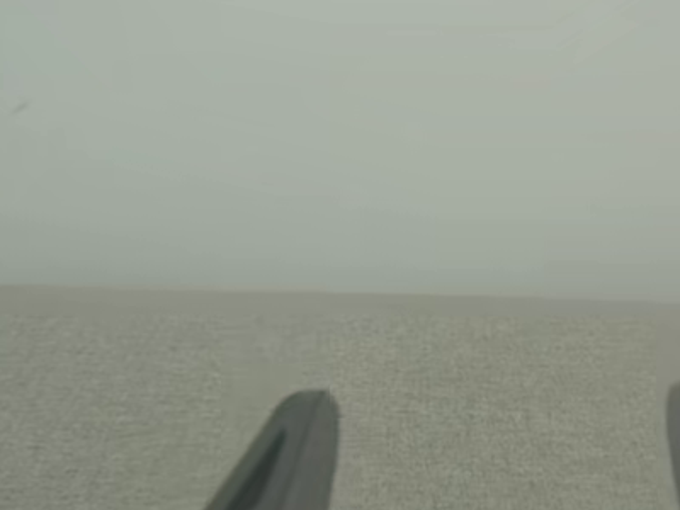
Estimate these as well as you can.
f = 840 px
depth check: pixel (x=276, y=157) vs pixel (x=495, y=371), which is farther
Answer in a sentence.
Answer: Pixel (x=276, y=157) is deeper.
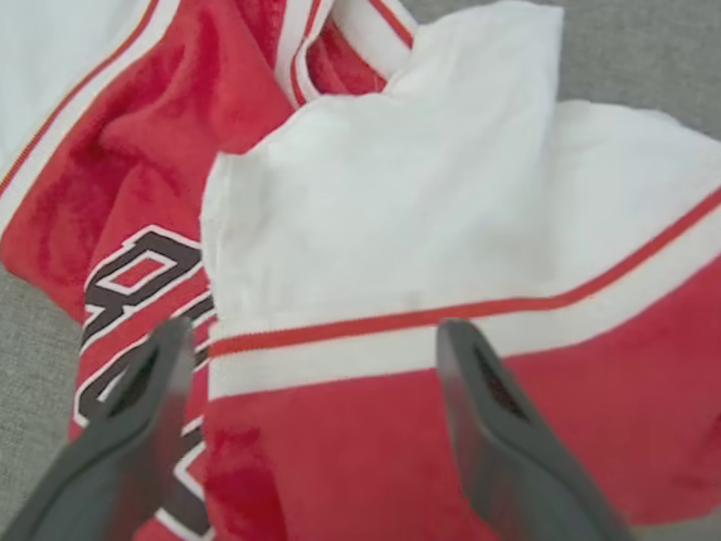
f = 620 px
depth check: pixel (x=235, y=403) vs pixel (x=6, y=227), which is farther
Answer in a sentence.
Answer: Pixel (x=6, y=227) is deeper.
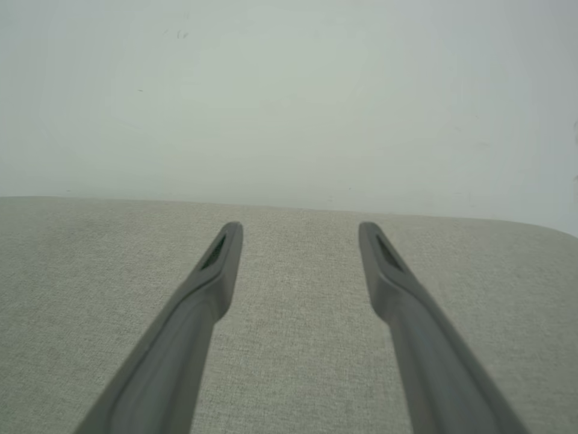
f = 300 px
depth check: pixel (x=263, y=204) vs pixel (x=98, y=274), which is farther
Answer in a sentence.
Answer: Pixel (x=263, y=204) is deeper.
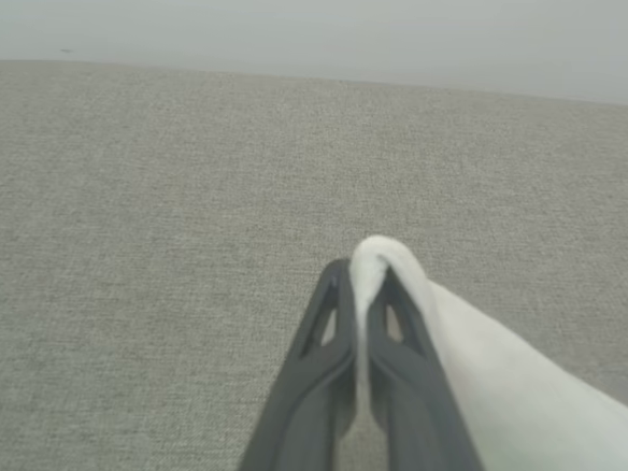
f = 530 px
depth check: pixel (x=222, y=403) vs pixel (x=282, y=161), which is farther
Answer in a sentence.
Answer: Pixel (x=282, y=161) is deeper.
